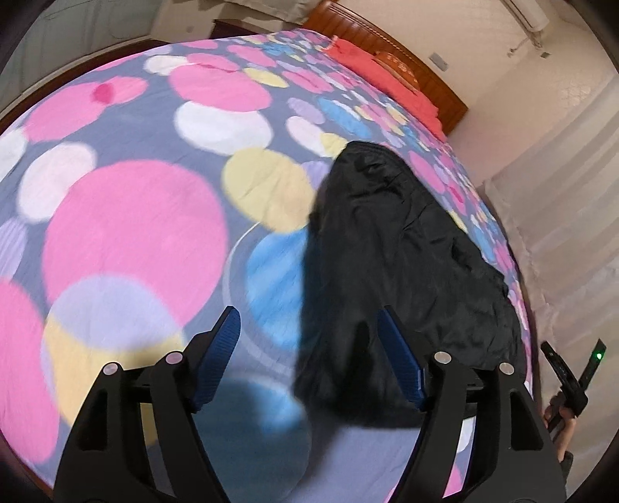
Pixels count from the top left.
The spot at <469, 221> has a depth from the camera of 0.63 meters.
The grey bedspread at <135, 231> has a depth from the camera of 0.13 meters.
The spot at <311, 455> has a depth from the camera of 0.12 meters.
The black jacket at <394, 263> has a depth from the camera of 0.18 meters.
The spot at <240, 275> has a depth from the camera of 0.16 meters.
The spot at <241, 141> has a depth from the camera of 0.23 meters.
